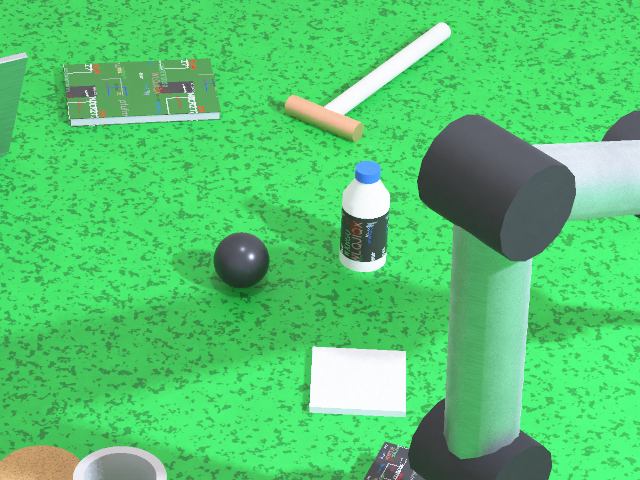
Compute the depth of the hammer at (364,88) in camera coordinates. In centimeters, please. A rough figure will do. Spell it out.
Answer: three hundred one centimetres
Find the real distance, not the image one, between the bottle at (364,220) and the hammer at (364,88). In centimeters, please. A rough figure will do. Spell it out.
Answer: thirty-nine centimetres
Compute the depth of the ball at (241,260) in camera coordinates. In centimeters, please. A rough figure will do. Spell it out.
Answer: two hundred sixty-three centimetres
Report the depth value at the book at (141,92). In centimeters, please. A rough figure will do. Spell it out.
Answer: three hundred centimetres
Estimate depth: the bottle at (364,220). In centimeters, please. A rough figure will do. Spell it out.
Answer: two hundred sixty-seven centimetres
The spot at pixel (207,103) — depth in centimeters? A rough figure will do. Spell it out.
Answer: two hundred ninety-eight centimetres
